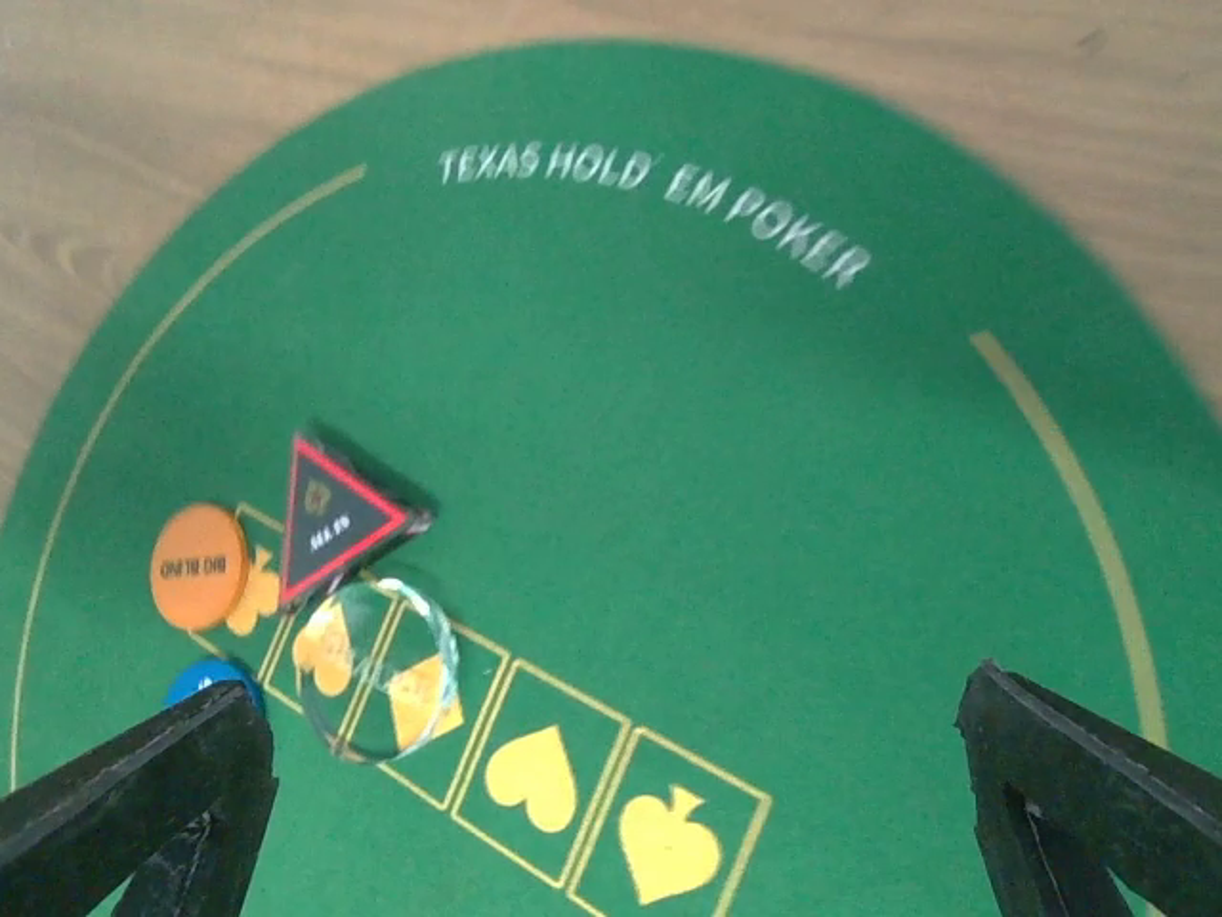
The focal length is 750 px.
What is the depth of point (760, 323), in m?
0.231
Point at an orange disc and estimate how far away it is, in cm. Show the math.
Pixel: (201, 562)
Endpoints: (186, 629), (211, 504)
Apparent size = sqrt((211 - 186)^2 + (629 - 504)^2) = 127 px
Real size ≈ 5.0 cm
Distance = focal length * real size / apparent size = 750 * 5.0 / 127 = 29.5 cm
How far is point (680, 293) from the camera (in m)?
0.242
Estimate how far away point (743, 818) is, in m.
0.209
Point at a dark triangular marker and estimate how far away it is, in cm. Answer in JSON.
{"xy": [340, 520], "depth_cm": 26.3}
